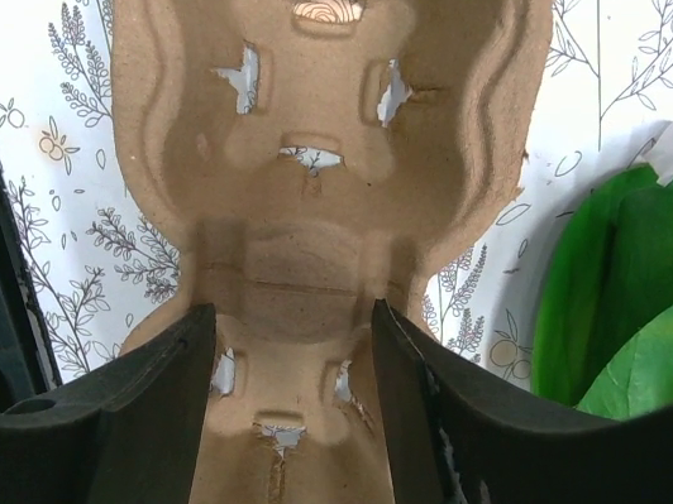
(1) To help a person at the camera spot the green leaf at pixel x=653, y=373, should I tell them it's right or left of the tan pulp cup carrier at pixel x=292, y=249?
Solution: right
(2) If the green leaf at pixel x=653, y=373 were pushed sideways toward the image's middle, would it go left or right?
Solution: left
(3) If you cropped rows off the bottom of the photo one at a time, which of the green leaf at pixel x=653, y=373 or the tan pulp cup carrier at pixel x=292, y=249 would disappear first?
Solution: the green leaf
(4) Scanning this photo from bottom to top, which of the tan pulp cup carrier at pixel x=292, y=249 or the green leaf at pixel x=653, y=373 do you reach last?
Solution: the tan pulp cup carrier
